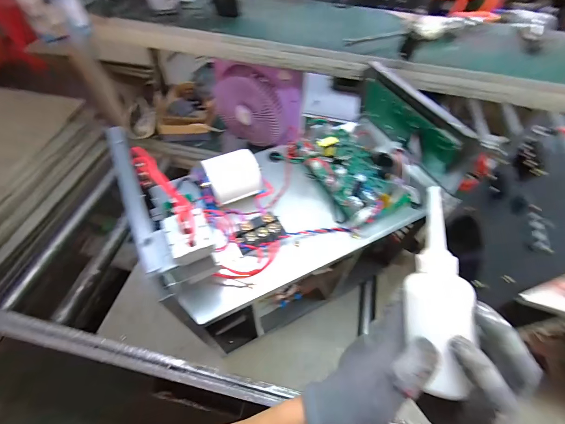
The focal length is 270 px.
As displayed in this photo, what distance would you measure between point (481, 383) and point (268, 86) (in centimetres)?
77.6

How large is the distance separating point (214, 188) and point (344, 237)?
215mm

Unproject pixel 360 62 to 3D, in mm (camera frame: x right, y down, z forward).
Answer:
(178, -342, 623)

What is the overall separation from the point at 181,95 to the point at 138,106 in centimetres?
18.5

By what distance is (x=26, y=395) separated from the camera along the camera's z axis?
1139 mm

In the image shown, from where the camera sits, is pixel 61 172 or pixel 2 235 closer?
pixel 2 235

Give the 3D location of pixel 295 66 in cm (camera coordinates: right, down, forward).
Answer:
(3.2, -36.6, 68.4)

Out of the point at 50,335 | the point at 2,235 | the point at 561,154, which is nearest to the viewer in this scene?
the point at 561,154

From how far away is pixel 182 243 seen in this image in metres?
0.292

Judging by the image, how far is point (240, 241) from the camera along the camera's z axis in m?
0.398

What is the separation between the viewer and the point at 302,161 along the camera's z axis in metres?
0.506

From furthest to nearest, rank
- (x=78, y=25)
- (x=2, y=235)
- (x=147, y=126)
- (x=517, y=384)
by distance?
1. (x=147, y=126)
2. (x=2, y=235)
3. (x=78, y=25)
4. (x=517, y=384)

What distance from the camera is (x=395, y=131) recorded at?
52.2 centimetres

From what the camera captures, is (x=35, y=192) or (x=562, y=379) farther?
(x=35, y=192)

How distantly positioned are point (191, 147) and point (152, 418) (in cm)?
120.9

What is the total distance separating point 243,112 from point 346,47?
35.3 cm

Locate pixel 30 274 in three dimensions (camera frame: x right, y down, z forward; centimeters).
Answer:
(-69.0, 17.0, 74.5)

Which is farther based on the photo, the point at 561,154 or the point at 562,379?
the point at 562,379

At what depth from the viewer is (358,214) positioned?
409 mm

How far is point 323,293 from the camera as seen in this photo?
2.193ft

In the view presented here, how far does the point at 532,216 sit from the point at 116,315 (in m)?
0.840

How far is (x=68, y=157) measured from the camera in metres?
0.835

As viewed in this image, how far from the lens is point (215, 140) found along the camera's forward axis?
102.8 cm
